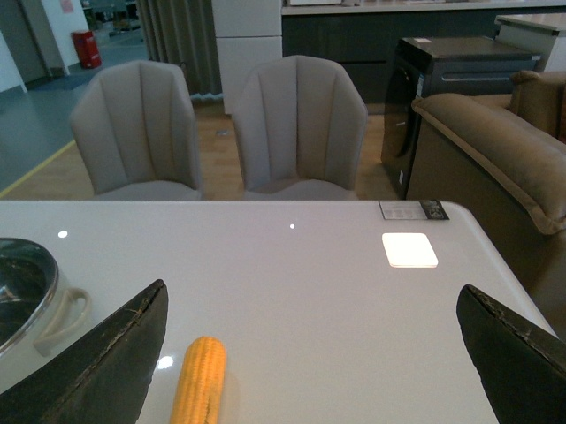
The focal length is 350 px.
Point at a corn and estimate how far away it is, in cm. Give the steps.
Pixel: (201, 380)
Edge pixels: (180, 378), (222, 385)
Apparent size = √((222 − 180)² + (385 − 378)²) = 43 px
Physical size ≈ 4.7 cm
Distance from the camera = focal length × physical size ÷ apparent size = 350 × 4.7 ÷ 43 = 38.3 cm
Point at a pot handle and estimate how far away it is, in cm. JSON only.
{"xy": [54, 335], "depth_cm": 35.3}
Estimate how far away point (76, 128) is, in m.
1.214
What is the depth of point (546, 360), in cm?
7.1
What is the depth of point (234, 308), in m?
0.546
